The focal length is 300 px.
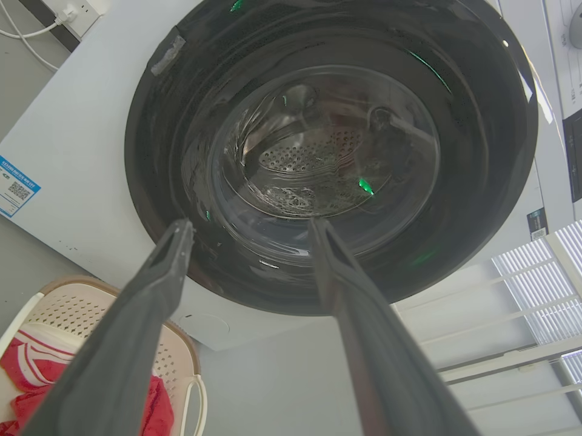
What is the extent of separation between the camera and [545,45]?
1.133ft

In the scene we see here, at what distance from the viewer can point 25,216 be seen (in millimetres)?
451

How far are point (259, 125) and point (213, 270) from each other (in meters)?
0.24

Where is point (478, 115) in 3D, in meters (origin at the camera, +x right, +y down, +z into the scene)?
(0.209, -0.115, 0.350)

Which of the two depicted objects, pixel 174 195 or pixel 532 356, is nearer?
pixel 174 195

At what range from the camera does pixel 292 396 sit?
983 mm

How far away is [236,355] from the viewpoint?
2.766 feet

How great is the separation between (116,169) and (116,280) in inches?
10.64

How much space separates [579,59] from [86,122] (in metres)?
0.61

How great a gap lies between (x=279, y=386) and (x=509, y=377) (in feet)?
12.00

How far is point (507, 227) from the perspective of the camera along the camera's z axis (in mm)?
518

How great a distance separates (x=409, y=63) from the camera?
1.057 feet

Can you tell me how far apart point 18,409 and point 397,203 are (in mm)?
612

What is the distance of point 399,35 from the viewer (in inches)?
11.77

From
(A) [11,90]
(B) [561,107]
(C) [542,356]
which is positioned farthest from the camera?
(C) [542,356]

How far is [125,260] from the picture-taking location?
523 millimetres

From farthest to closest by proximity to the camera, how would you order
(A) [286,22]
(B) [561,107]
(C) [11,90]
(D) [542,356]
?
1. (D) [542,356]
2. (C) [11,90]
3. (B) [561,107]
4. (A) [286,22]

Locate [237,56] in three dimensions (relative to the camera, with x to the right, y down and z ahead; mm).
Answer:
(-55, -169, 300)

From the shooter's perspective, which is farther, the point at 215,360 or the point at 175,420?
the point at 215,360

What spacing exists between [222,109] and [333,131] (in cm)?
16.1

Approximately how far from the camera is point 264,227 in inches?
20.08

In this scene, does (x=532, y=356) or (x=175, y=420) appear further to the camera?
(x=532, y=356)

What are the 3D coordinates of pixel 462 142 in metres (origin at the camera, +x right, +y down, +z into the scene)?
(0.206, -0.092, 0.377)
